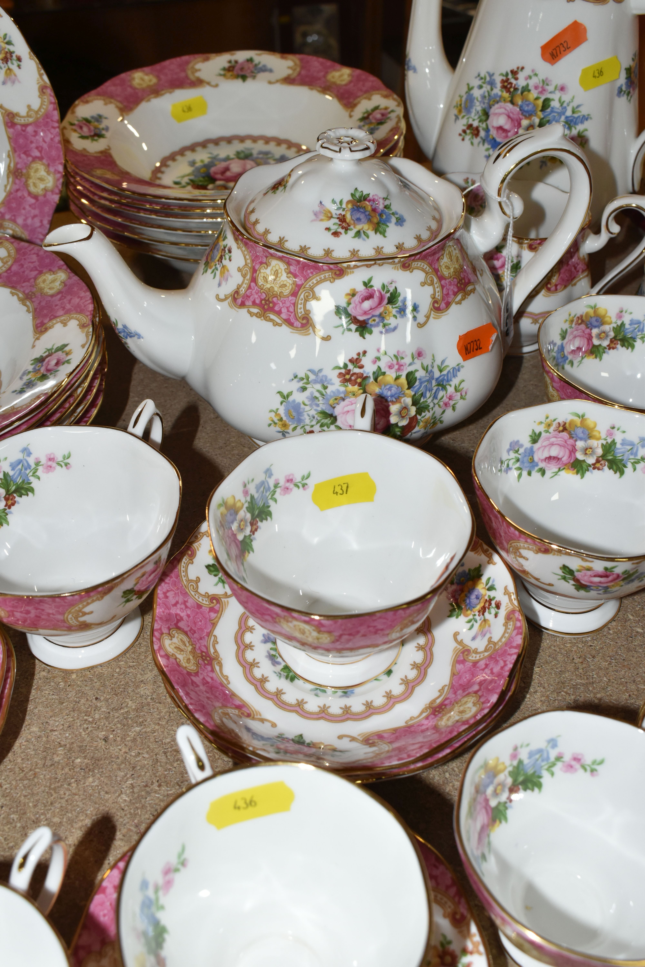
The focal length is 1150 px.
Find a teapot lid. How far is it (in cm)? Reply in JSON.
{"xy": [342, 205], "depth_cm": 48.3}
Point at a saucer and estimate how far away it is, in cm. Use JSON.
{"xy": [339, 719], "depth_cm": 44.0}
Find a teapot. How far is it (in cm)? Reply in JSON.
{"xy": [341, 291], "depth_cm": 47.5}
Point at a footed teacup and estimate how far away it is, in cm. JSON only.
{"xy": [338, 546], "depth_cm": 49.2}
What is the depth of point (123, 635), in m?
0.489
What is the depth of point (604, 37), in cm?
55.4
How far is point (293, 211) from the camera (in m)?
0.485
